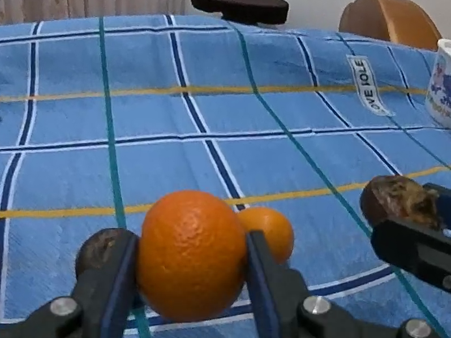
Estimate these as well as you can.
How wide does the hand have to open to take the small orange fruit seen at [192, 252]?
About 3.4 centimetres, judging by the image.
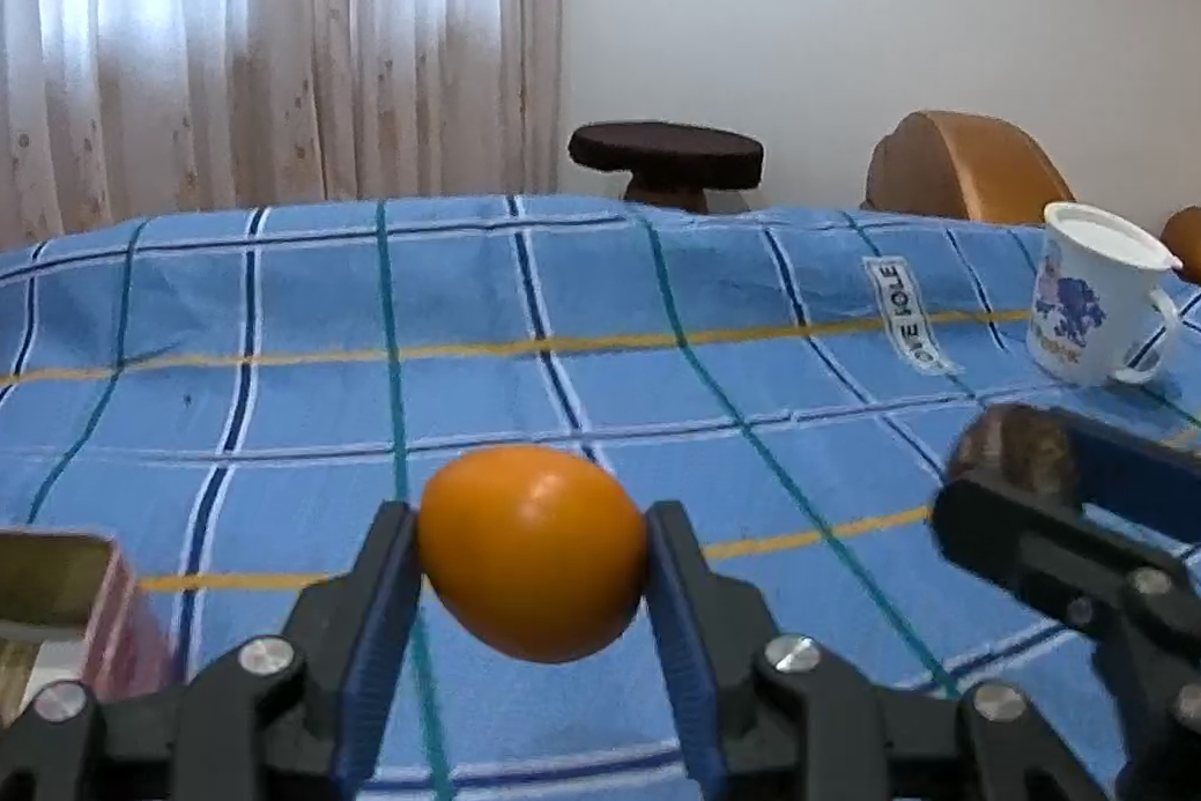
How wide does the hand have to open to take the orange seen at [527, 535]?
About 3.5 centimetres, judging by the image.
